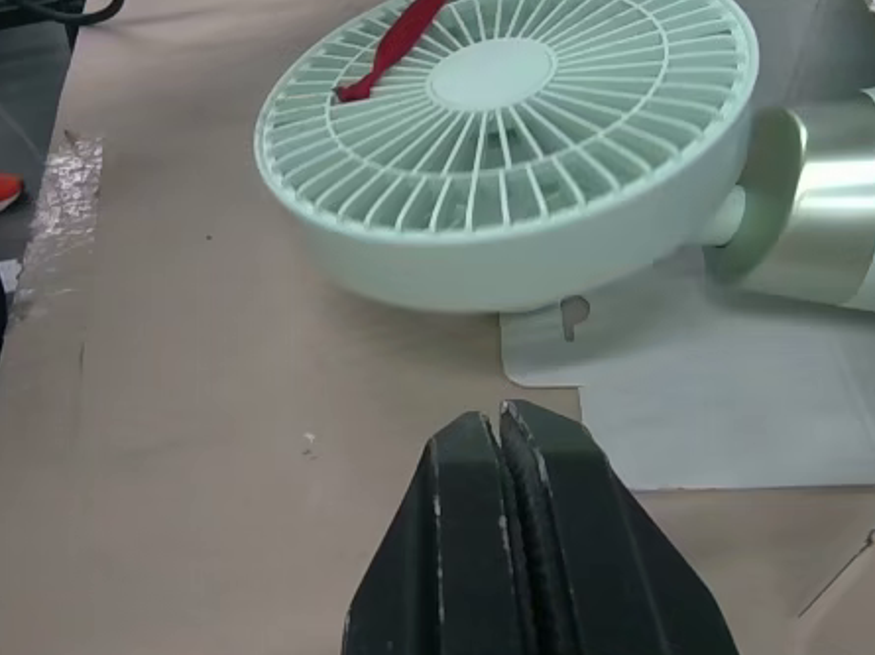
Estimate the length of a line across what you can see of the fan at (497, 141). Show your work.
Physical span: about 12.2 cm
Edge pixels: (288, 207), (758, 61)
Apparent span = sqrt((758 - 288)^2 + (207 - 61)^2) = 492 px
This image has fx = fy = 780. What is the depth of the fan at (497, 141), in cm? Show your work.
Depth = focal length * physical span / apparent span = 780 * 12.2 / 492 = 19.3 cm
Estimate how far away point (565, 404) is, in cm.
23.3
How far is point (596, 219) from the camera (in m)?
0.175
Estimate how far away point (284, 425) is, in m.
0.236
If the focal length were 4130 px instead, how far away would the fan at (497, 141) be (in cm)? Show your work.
Depth = focal length * physical span / apparent span = 4130 * 12.2 / 492 = 102.4 cm
